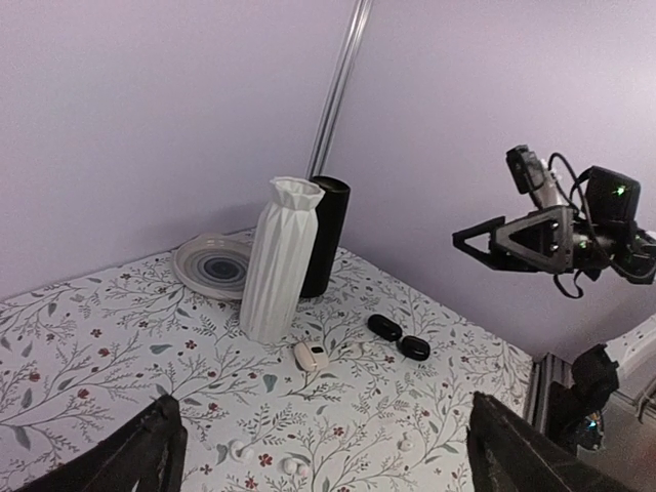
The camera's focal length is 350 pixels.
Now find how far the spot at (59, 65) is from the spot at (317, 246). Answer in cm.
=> Roughly 49.3 cm in a straight line.
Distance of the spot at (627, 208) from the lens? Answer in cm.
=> I'd estimate 29.5 cm.
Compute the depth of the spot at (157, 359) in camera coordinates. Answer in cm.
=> Its depth is about 41.7 cm.
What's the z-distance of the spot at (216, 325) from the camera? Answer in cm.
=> It's 51.2 cm away.
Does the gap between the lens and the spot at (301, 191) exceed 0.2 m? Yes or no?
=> Yes.
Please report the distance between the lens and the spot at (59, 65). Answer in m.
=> Close to 0.333 m.
